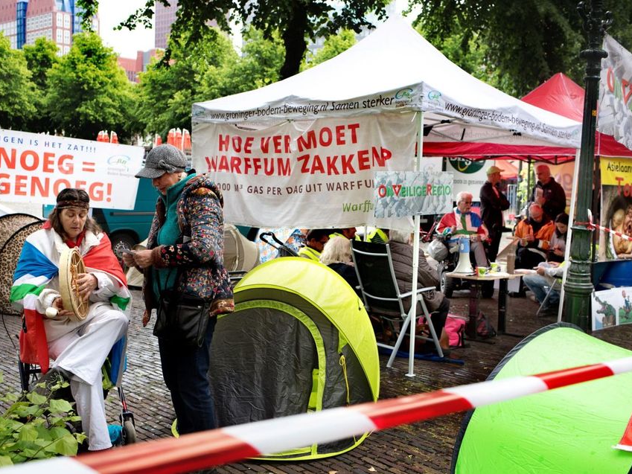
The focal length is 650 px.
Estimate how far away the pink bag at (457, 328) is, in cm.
717.2
